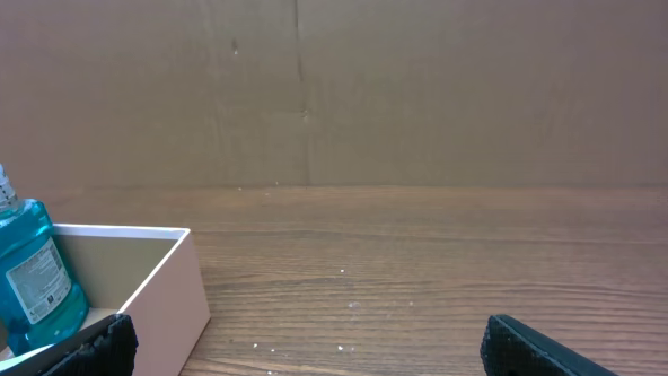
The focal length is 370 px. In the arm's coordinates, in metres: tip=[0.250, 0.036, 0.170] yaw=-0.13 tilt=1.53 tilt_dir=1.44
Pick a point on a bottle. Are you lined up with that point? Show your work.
Bottle: at (5, 247)
Spot straight below the gripper: below the image
Offset right in the image ≈ -0.242 m
Offset up in the image ≈ 0.168 m
Image right, in the arm's axes = (cos(yaw), sin(yaw)) = (cos(-0.13), sin(-0.13)) = (0.992, -0.130)
Image up, in the arm's axes = (-sin(yaw), cos(yaw)) = (0.130, 0.992)
Move = offset right × image right + offset up × image up = -0.242 × (0.992, -0.130) + 0.168 × (0.130, 0.992) = (-0.218, 0.198) m
New position = tip + move = (0.250, 0.036) + (-0.218, 0.198) = (0.032, 0.234) m
Distance to move = √((-0.218)² + 0.198²) = 0.294 m
Lined up (within 0.02 m)? 0.294 ≥ 0.02, so no
